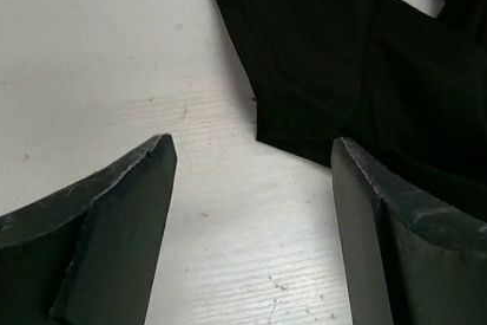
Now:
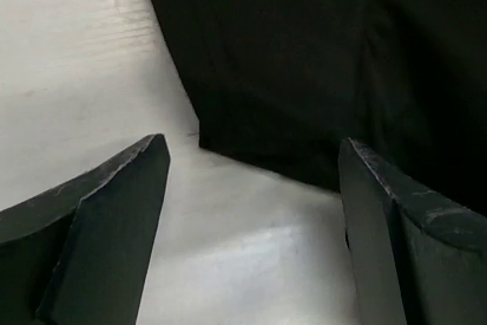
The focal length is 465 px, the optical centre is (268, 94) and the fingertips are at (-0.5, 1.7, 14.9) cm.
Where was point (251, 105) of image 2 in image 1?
[292, 105]
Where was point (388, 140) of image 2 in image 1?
[387, 132]
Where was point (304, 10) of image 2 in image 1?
[326, 47]
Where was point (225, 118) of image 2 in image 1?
[276, 111]
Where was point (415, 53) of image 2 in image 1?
[399, 77]
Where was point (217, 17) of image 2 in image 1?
[273, 50]
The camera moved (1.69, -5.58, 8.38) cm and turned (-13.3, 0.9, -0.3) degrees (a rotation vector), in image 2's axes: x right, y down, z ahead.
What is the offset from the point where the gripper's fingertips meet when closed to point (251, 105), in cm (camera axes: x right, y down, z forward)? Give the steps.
In image 1: (292, 105)
Lens distortion: small
Without the rotation = (292, 105) rotated by (13.3, -0.9, 0.3) degrees = (285, -4)
Disparity in y = -4 - 105 = -109 px
Pixels from centre = -4 - 94 = -98 px
Depth = (focal length * move down - pixels from centre * move ahead) / disparity = (465 * (-5.58) - (-98) * 8.38) / (-109) = (-2594.7 - (-821.24)) / (-109) = -1773.46 / (-109) = 16.3 cm
Right of the camera = (x - centre x) * depth / focal length = (251 - 268) * 16.3 / 465 = -0.6 cm
Down from the camera = (y - centre y) * depth / focal length = (105 - 94) * 16.3 / 465 = 0.4 cm
Offset = (right, down, depth) - fingertips = (-0.6, 0.4, 16.3) - (-0.5, 1.7, 14.9) = (-0.1, -1.3, 1.4) cm
Between the fingers? no
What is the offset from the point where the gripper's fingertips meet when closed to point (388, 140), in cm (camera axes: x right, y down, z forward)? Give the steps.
In image 1: (387, 132)
Lens distortion: small
Without the rotation = (387, 132) rotated by (13.3, -0.9, 0.3) degrees = (380, 24)
Disparity in y = 24 - 140 = -116 px
Pixels from centre = 24 - 94 = -70 px
Depth = (focal length * move down - pixels from centre * move ahead) / disparity = (465 * (-5.58) - (-70) * 8.38) / (-116) = (-2594.7 - (-586.6)) / (-116) = -2008.1 / (-116) = 17.3 cm
Right of the camera = (x - centre x) * depth / focal length = (388 - 268) * 17.3 / 465 = 4.5 cm
Down from the camera = (y - centre y) * depth / focal length = (140 - 94) * 17.3 / 465 = 1.7 cm
Offset = (right, down, depth) - fingertips = (4.5, 1.7, 17.3) - (-0.5, 1.7, 14.9) = (5.0, 0.0, 2.4) cm
Between the fingers? maybe
